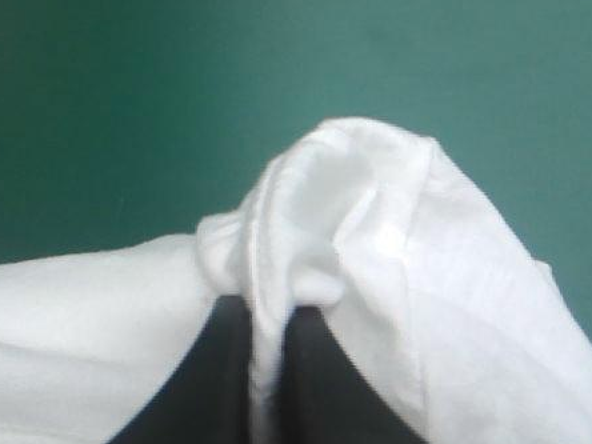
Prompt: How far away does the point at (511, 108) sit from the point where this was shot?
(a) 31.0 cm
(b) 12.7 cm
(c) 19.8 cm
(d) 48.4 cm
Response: (c) 19.8 cm

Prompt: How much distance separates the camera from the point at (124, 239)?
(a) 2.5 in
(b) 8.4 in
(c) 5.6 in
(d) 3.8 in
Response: (b) 8.4 in

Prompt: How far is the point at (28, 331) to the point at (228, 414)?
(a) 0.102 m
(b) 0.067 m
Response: (a) 0.102 m

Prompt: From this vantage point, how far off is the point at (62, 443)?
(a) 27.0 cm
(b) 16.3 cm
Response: (b) 16.3 cm

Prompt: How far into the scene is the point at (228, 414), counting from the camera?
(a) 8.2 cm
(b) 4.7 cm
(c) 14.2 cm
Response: (a) 8.2 cm

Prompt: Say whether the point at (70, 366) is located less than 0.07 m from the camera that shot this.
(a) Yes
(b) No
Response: (b) No

